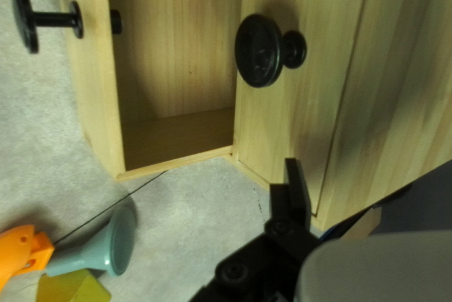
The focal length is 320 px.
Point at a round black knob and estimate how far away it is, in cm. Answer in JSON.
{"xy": [267, 50], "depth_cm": 14.3}
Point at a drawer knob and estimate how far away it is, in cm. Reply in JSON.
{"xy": [30, 19], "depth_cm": 13.4}
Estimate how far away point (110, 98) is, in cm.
15.0
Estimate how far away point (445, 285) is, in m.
0.068
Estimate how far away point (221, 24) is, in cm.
24.4
